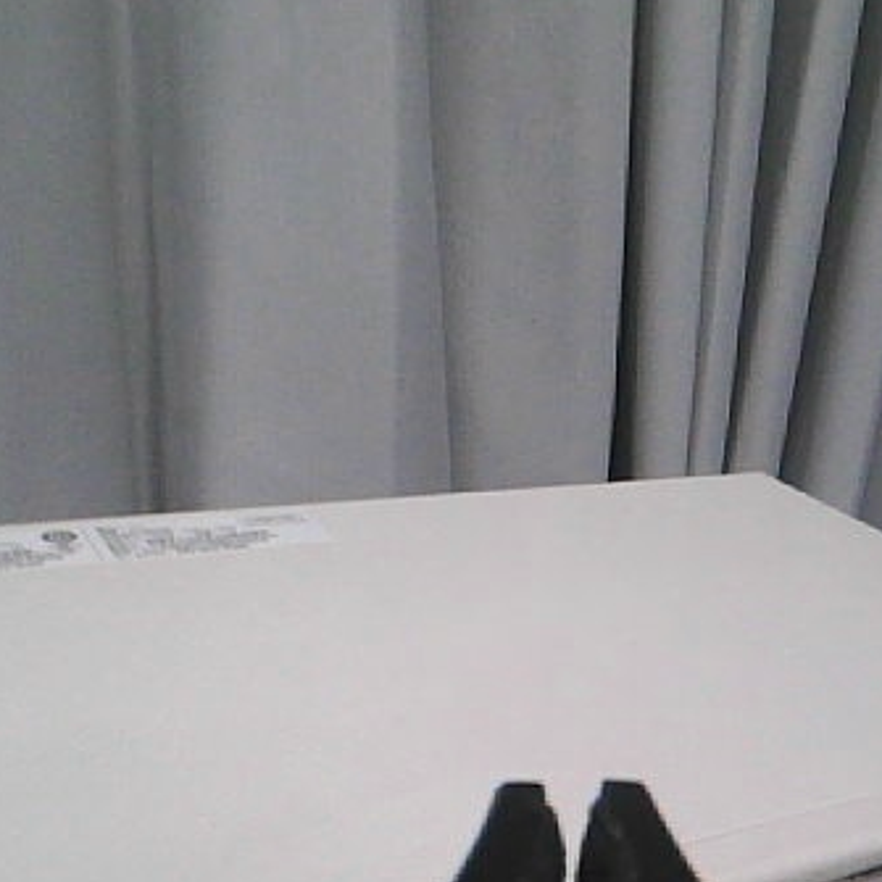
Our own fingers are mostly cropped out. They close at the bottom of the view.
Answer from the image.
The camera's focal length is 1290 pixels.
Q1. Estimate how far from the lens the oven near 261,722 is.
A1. ~27.2 cm

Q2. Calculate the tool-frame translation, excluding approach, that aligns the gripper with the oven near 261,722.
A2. 6.3 cm to the left, then 6.5 cm down

